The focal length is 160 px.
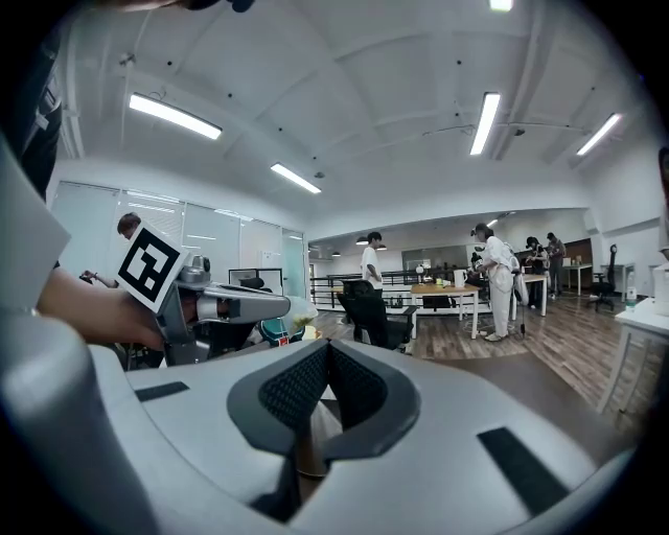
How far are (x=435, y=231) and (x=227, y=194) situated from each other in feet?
22.218

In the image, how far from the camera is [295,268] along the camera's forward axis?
13.717ft

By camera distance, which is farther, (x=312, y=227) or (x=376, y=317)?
(x=312, y=227)

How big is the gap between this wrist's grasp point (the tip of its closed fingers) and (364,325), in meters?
1.432

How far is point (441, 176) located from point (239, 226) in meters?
4.615

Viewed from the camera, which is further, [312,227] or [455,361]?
[312,227]

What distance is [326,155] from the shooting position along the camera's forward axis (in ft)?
10.207

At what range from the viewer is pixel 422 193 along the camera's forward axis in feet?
10.645

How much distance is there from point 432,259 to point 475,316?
455.0 cm

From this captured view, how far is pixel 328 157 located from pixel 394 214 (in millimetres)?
2036

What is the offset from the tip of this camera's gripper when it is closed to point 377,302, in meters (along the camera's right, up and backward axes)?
(0.353, -0.256, -1.094)

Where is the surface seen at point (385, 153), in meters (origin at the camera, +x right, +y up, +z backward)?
(1.148, 2.476, -3.030)

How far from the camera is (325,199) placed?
14.788 feet

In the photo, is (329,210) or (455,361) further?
(329,210)

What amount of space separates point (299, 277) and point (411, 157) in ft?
13.547

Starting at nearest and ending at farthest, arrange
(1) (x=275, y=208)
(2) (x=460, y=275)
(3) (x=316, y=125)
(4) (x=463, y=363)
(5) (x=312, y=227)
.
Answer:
(4) (x=463, y=363) < (2) (x=460, y=275) < (3) (x=316, y=125) < (1) (x=275, y=208) < (5) (x=312, y=227)

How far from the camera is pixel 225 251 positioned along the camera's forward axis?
260.5 cm

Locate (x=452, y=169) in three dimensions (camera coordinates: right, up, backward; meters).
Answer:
(2.752, 2.184, -2.852)

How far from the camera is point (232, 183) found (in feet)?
9.337

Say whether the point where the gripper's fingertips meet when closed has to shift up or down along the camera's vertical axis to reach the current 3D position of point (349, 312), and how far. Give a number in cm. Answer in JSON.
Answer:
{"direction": "down", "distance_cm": 44.3}

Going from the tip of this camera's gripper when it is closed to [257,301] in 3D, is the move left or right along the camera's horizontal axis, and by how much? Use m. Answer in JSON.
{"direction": "left", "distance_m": 0.076}

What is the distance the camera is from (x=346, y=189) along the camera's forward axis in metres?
4.172

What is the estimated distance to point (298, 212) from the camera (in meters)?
4.474

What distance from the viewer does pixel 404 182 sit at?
3440 mm

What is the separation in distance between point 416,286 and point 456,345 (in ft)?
3.940

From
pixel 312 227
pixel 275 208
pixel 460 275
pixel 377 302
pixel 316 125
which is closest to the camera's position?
pixel 377 302

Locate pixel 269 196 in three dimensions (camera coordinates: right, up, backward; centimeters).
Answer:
(-163.3, 167.7, -365.0)
